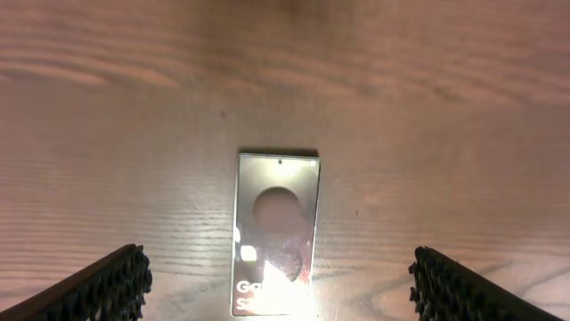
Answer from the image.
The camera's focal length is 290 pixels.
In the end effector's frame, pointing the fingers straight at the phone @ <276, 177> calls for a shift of 0.9cm left and 5.9cm down.
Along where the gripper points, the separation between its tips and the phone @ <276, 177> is 16.2cm.
